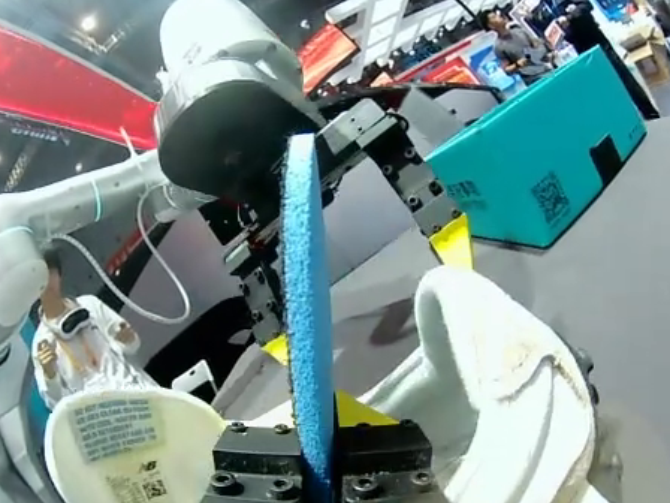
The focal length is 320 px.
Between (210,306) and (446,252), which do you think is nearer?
(446,252)

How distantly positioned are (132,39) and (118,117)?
4.659 ft

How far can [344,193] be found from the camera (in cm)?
257.8

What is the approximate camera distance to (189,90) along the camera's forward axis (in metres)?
0.113

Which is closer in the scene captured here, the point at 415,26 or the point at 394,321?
the point at 394,321

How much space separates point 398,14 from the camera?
539.7 cm

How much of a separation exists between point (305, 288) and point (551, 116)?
342 mm

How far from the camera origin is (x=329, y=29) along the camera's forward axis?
5.183 metres

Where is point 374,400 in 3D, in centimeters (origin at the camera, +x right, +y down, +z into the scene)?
(1.7, 6.2, 12.3)

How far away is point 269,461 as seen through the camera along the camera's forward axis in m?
0.066

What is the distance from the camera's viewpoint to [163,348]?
233.1 centimetres

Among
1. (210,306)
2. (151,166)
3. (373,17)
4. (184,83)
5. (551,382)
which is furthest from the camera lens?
(373,17)

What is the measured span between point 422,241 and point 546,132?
1.393 ft

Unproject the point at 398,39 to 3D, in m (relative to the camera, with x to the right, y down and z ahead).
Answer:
(1.380, -4.542, 5.595)

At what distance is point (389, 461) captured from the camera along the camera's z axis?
6.8 cm

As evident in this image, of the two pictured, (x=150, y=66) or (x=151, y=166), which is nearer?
(x=151, y=166)

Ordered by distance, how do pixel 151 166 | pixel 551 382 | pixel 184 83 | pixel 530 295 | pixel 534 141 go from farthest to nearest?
pixel 151 166, pixel 534 141, pixel 530 295, pixel 184 83, pixel 551 382

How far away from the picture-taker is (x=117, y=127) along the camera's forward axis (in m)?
4.242

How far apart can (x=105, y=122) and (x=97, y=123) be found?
14.1 cm

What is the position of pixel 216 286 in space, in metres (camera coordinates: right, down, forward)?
(-1.029, 0.293, 2.605)

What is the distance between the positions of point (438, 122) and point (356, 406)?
2.531 ft

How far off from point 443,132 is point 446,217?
716 millimetres

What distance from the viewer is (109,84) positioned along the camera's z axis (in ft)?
12.497
